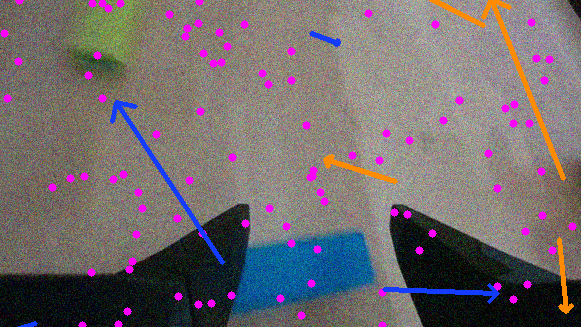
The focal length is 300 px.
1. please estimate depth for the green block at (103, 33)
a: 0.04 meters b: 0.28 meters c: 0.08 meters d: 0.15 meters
d
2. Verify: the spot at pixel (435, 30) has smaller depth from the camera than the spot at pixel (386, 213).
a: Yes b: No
b
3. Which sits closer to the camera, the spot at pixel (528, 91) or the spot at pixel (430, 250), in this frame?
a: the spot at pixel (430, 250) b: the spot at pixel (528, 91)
a
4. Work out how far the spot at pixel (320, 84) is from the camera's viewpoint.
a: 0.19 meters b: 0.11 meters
a
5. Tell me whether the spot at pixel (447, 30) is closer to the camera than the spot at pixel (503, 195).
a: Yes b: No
b
